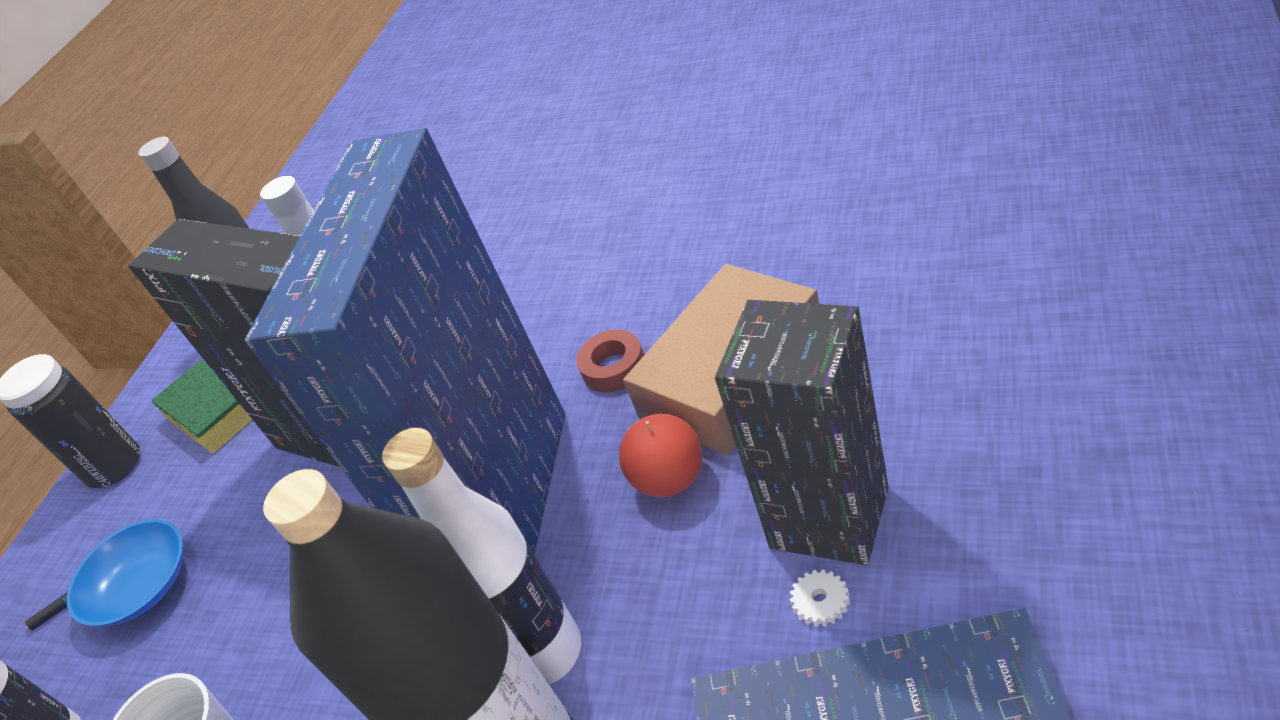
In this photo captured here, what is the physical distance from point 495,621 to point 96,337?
238.4cm

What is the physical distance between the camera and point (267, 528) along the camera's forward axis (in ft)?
2.95

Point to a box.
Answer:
(806, 427)

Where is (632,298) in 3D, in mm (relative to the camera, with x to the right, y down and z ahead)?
(-7, -59, 982)

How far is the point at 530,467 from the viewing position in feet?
2.65

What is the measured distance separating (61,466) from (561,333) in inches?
77.24

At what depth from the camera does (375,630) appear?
1.579ft

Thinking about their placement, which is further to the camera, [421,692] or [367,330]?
[367,330]

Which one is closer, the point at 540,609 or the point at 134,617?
the point at 540,609

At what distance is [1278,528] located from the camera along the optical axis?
656 mm

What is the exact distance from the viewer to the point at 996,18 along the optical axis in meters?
1.15

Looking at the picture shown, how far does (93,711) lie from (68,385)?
295mm

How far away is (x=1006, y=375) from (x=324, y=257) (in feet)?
1.68

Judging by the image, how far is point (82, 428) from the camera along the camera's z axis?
948 millimetres

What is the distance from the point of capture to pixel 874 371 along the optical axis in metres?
0.84

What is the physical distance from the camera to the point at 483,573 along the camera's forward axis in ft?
2.05

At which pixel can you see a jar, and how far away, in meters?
(68,421), 0.936 meters

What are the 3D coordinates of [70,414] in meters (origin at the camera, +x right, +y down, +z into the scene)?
(-0.518, 0.050, 0.936)

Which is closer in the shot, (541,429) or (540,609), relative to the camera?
(540,609)
